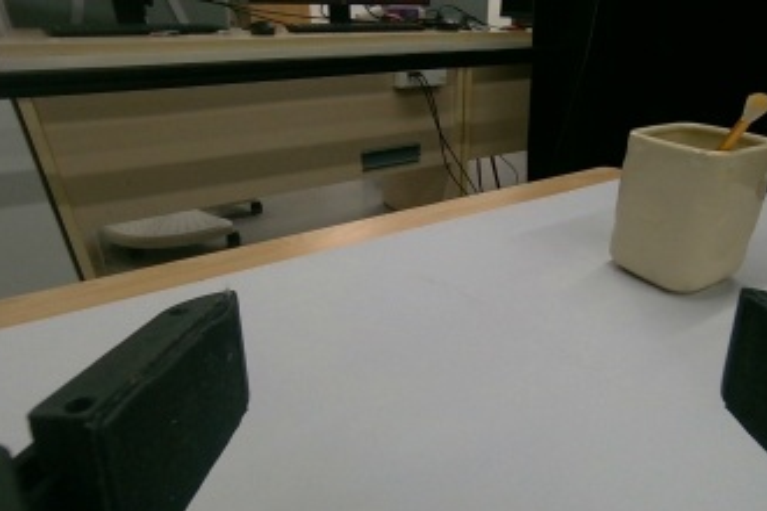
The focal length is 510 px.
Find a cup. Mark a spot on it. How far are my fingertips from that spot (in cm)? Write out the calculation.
Where the fingertips would meet: at (473, 312), depth ≈ 11.4 cm
Cup: at (691, 186), depth ≈ 33.0 cm
Ahead = object depth - fingertip depth = 33.0 - 11.4 = 21.6 cm
Right of the fingertips ≈ 16.2 cm
Down from the fingertips ≈ -6.8 cm
Straight-line distance = sqrt(ahead^2 + right^2 + down^2) = sqrt(21.6^2 + 16.2^2 + (-6.8)^2) = 27.8 cm
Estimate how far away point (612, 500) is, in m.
0.22
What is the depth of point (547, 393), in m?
0.28
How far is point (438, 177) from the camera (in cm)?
175.4
